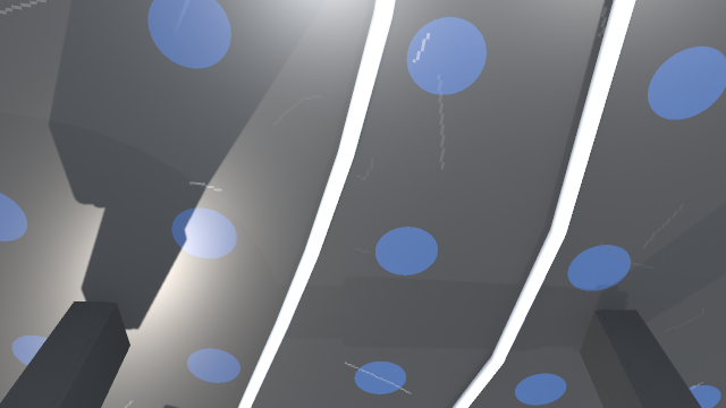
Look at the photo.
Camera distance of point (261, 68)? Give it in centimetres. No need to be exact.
Its depth is about 9 centimetres.
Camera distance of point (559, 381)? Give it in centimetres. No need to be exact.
Its depth is about 14 centimetres.
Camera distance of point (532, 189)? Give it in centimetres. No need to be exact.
Its depth is about 10 centimetres.
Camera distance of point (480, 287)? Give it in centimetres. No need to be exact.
Its depth is about 12 centimetres.
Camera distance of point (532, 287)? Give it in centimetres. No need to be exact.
Its depth is about 11 centimetres.
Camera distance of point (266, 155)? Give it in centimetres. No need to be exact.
Its depth is about 10 centimetres.
